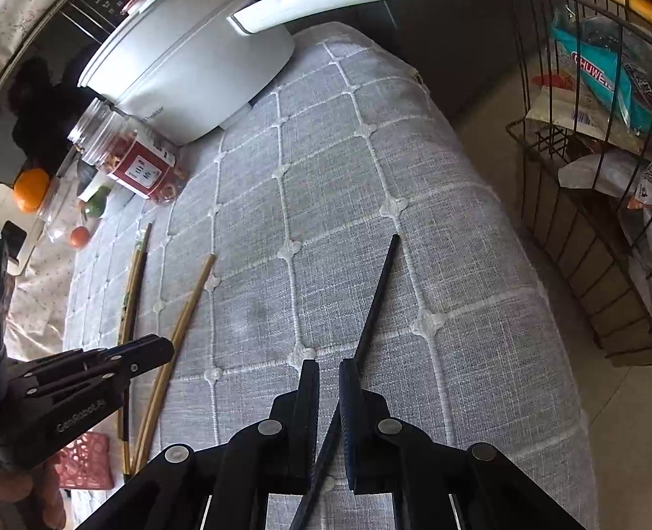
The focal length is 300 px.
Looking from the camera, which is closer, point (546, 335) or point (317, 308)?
point (546, 335)

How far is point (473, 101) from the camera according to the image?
491 millimetres

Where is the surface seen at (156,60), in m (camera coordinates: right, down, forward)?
(-0.157, -0.195, 0.203)

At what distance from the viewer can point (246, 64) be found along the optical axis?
25.3 cm

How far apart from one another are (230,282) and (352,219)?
9.6 cm

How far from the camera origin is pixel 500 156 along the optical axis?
0.45 m

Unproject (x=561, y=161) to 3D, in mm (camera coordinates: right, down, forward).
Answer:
(220, -104, 211)

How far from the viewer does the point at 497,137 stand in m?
0.46

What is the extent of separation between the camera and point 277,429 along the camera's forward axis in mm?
69

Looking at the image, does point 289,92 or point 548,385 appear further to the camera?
point 289,92

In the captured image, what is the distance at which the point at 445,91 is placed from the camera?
44.3 cm

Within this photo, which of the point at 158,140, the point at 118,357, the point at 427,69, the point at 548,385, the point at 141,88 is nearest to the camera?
the point at 548,385

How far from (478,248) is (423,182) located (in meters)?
0.05

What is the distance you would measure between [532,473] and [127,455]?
0.990ft

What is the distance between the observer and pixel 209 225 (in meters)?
0.25

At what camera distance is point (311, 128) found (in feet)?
0.75

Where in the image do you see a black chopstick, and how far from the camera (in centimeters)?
[377, 289], 15.2 centimeters

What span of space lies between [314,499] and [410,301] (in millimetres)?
114
